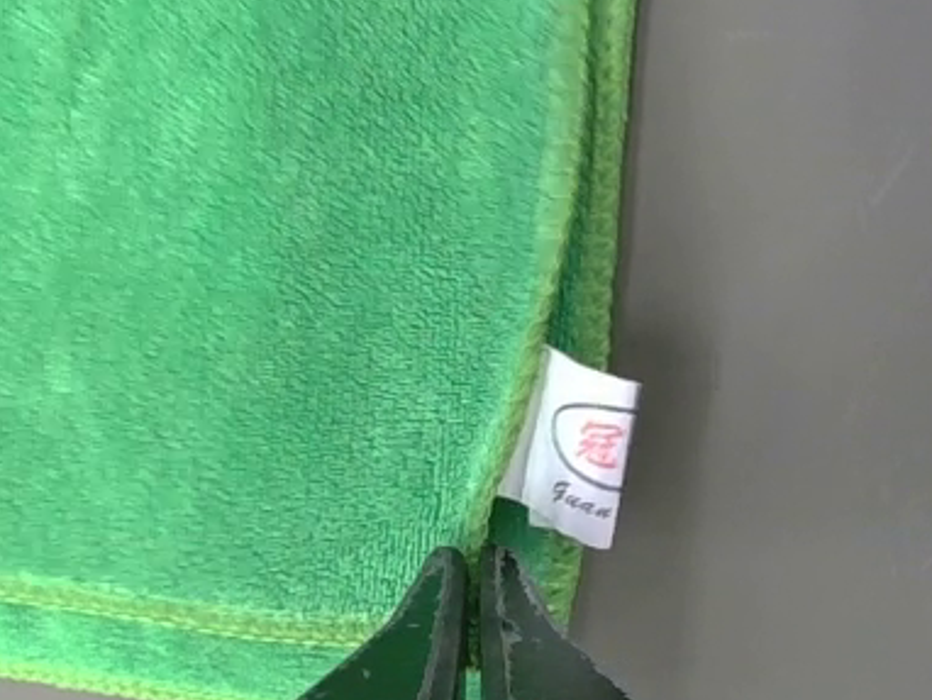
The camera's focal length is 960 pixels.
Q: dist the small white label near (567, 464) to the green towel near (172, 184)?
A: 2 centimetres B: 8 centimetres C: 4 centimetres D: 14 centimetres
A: B
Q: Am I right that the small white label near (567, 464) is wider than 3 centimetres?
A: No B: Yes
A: A
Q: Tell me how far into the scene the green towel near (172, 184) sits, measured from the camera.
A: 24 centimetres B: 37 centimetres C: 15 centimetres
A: C
